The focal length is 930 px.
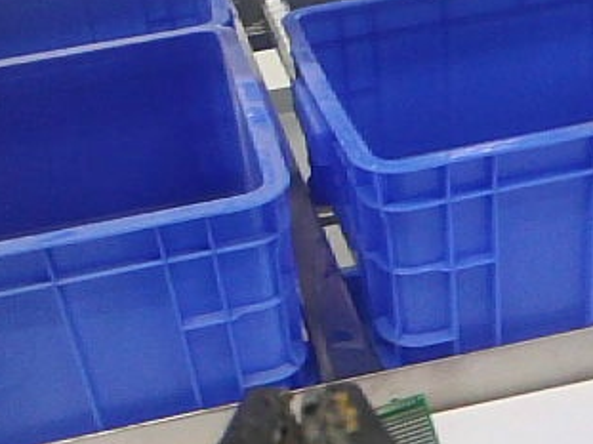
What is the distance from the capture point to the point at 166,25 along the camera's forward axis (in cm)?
108.1

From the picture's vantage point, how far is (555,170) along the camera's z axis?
558mm

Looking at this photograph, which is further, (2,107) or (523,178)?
(2,107)

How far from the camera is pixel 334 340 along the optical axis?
637 millimetres

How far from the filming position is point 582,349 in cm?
61.6

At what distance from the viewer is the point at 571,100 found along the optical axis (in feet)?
2.853

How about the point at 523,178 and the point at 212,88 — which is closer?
the point at 523,178

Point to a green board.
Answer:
(408,439)

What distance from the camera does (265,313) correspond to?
1.891 ft

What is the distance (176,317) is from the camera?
564 millimetres

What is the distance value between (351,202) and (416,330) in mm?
94

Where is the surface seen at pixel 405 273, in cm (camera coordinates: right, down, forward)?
(6.7, 3.2, 57.9)

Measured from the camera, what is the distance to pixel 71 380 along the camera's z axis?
57.7cm

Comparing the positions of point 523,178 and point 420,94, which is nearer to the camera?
point 523,178

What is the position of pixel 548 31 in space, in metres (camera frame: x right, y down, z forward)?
(0.224, -0.170, 0.837)

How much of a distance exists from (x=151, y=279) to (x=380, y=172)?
0.484 ft

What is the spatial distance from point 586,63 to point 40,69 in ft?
1.585

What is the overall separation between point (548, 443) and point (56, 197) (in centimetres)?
48.9
